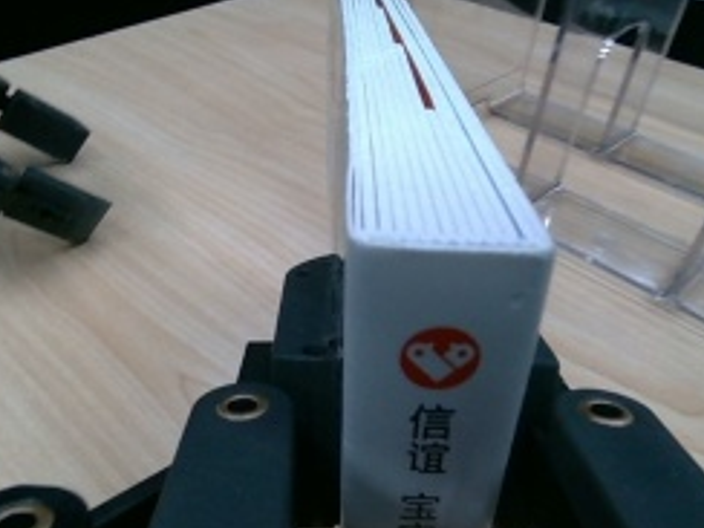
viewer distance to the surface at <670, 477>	6.3 centimetres
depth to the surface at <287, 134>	37.4 centimetres
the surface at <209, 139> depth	36.3 centimetres
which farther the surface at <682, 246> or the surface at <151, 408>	the surface at <682, 246>
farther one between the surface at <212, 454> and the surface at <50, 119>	the surface at <50, 119>
